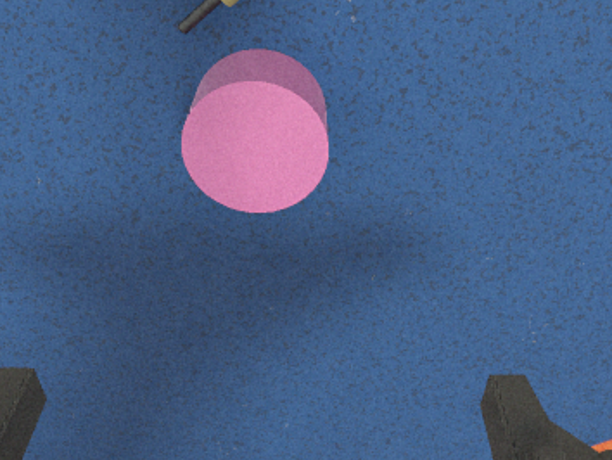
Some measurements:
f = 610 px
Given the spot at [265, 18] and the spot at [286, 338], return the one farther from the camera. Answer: That would be the spot at [286, 338].
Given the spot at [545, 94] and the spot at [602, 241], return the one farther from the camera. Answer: That would be the spot at [602, 241].
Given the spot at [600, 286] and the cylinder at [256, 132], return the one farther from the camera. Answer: That would be the spot at [600, 286].
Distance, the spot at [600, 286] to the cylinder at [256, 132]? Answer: Around 17.5 cm.
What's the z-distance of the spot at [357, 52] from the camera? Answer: Depth: 20.9 cm.
